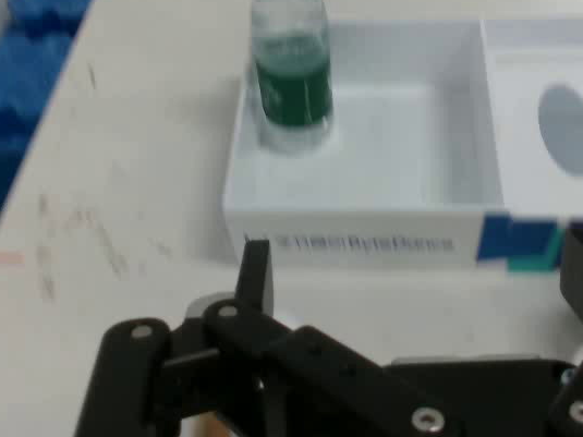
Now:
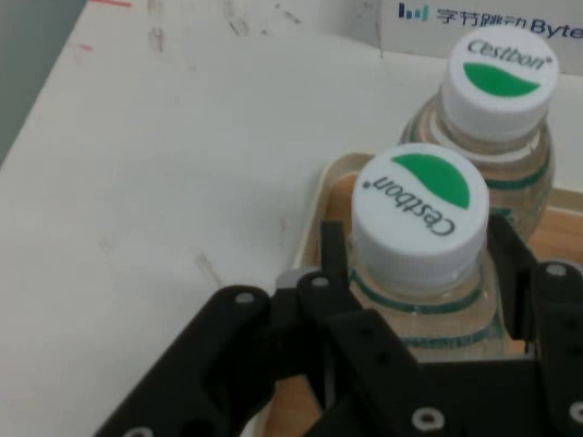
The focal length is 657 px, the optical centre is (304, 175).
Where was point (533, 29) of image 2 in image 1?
[350, 245]
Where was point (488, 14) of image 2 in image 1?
[314, 237]
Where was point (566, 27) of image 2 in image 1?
[374, 239]
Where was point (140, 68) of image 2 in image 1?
[32, 315]
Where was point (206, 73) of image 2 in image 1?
[92, 311]
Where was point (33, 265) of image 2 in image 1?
out of view
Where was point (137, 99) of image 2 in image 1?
[31, 345]
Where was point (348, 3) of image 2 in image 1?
[210, 230]
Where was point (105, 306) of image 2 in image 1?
out of view
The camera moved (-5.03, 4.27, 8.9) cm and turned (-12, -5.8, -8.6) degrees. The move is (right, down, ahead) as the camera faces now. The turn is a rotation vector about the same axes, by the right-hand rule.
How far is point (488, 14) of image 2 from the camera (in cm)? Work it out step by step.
Match in image 1: (314, 237)
Lens distortion: small
Corrected for the turn = (314, 237) rotated by (12, 5.8, 8.6) degrees = (382, 105)
Shift in x = 382 - 488 = -106 px
Pixels from centre = 382 - 304 = 78 px
Depth = (focal length * move right - pixels from centre * move ahead) / shift = (657 * (-5.03) - 78 * 8.9) / (-106) = (-3304.71 - 694.2) / (-106) = -3998.91 / (-106) = 37.7 cm
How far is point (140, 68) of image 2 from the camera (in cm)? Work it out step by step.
Match in image 1: (32, 315)
Lens distortion: small
Corrected for the turn = (32, 315) rotated by (12, 5.8, 8.6) degrees = (104, 138)
Shift in y = 138 - 68 = 70 px
Pixels from centre = 138 - 175 = -37 px
Depth = (focal length * move down - pixels from centre * move ahead) / shift = (657 * 4.27 - (-37) * 8.9) / 70 = (2805.39 - (-329.3)) / 70 = 3134.69 / 70 = 44.8 cm
